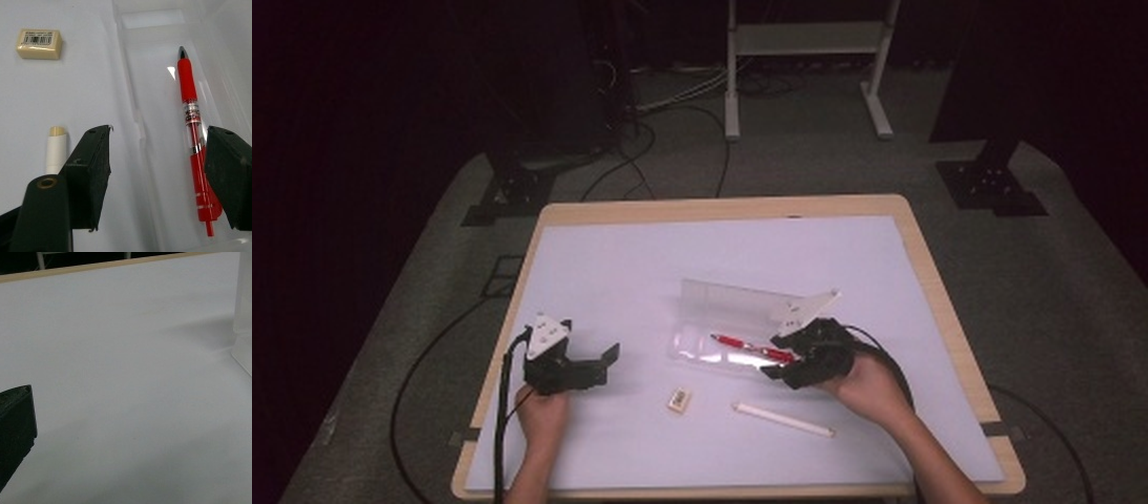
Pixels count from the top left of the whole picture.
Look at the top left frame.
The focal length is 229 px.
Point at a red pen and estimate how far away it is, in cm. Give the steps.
Location: (193, 138)
Edge pixels: (187, 56), (213, 235)
Span in the image = sqrt((213 - 187)^2 + (235 - 56)^2) = 181 px
Physical span ≈ 13.5 cm
Depth = focal length * physical span / span in the image = 229 * 13.5 / 181 = 17.1 cm
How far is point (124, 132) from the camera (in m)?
0.173
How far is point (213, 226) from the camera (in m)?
0.150
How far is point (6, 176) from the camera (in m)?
0.157
